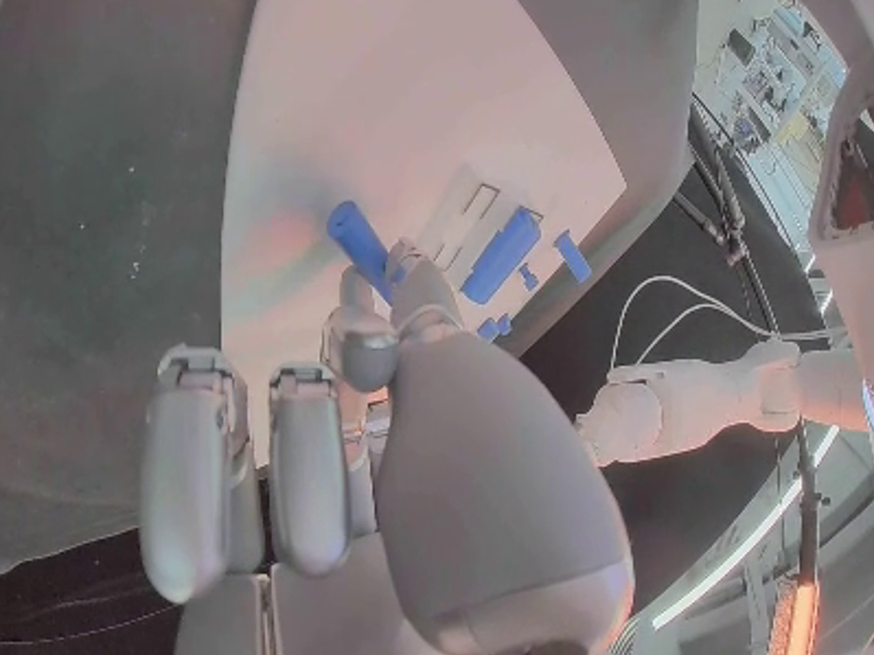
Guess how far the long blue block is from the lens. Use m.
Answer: 0.185 m.
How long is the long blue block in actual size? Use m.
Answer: 0.064 m.
